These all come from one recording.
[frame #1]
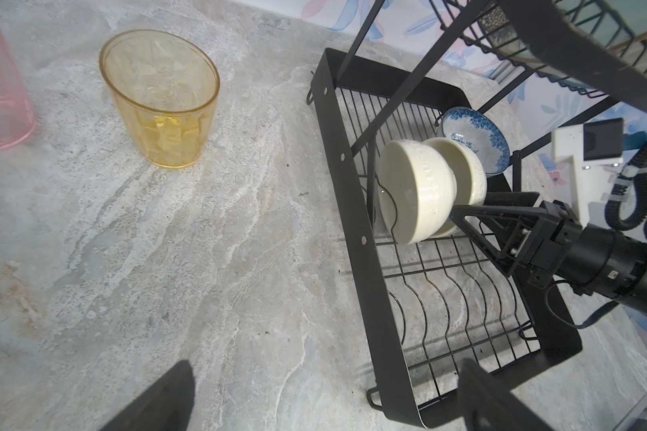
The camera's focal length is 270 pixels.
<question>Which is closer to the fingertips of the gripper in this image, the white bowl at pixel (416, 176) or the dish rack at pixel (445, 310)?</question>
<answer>the white bowl</answer>
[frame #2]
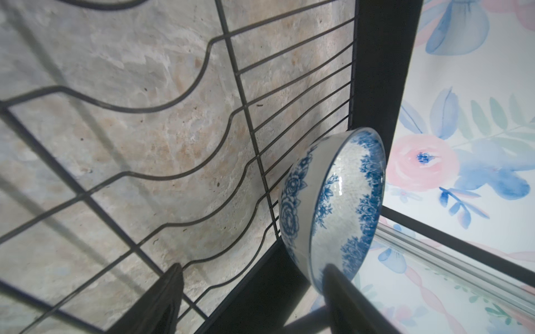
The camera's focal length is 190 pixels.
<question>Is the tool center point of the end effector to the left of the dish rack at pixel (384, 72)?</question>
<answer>yes</answer>
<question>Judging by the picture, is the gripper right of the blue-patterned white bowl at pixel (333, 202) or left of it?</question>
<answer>left</answer>
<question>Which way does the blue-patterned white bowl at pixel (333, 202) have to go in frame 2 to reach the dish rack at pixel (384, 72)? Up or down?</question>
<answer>up</answer>
